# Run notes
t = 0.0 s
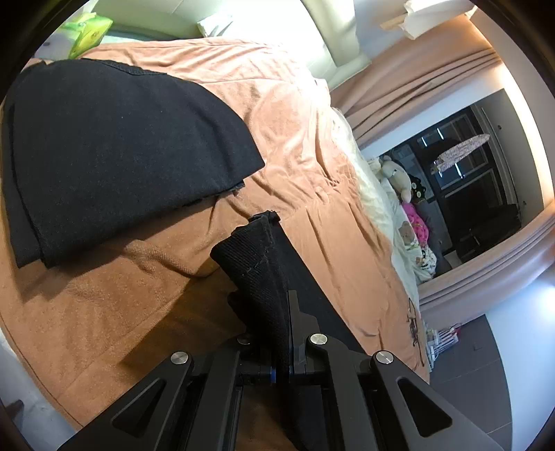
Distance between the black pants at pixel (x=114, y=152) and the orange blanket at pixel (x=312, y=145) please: approximately 0.57 m
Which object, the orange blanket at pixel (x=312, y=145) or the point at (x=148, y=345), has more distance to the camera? the orange blanket at pixel (x=312, y=145)
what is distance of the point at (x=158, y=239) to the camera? approximately 0.16 m
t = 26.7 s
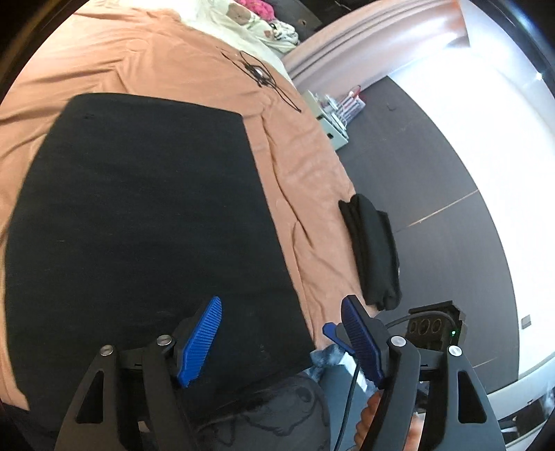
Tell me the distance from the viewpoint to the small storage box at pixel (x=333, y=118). approximately 1.37 m
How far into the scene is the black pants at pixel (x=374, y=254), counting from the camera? approximately 0.49 m
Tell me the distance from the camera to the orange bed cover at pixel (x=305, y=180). approximately 0.47 m
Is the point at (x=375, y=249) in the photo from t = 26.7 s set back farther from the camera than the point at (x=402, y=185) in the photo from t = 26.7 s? nope
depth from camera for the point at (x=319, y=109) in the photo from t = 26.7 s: approximately 1.24 m
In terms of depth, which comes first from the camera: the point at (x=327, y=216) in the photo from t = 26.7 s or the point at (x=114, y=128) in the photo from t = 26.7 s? the point at (x=114, y=128) in the photo from t = 26.7 s
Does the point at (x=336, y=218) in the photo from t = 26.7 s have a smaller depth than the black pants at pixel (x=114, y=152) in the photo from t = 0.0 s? nope
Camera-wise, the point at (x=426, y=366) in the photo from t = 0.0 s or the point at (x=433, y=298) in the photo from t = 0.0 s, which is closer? the point at (x=426, y=366) in the photo from t = 0.0 s
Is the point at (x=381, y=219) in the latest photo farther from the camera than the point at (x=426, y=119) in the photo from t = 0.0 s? nope
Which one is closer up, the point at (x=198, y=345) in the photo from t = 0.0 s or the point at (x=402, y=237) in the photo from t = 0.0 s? the point at (x=198, y=345) in the photo from t = 0.0 s
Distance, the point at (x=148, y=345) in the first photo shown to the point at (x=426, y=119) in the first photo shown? approximately 1.82 m
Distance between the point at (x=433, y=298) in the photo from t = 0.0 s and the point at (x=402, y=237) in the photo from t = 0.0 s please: approximately 0.63 m
